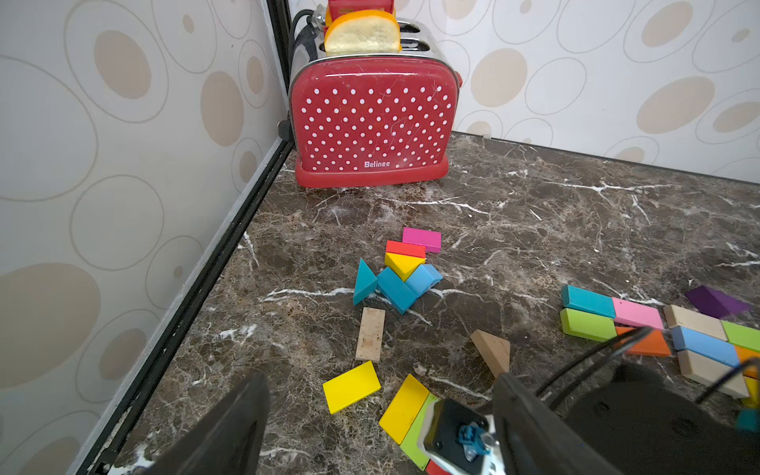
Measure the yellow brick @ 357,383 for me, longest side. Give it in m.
Looks like 0.06 meters.

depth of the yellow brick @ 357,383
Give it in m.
Close to 0.30 meters.

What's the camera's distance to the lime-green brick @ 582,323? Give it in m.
Depth: 0.35 meters.

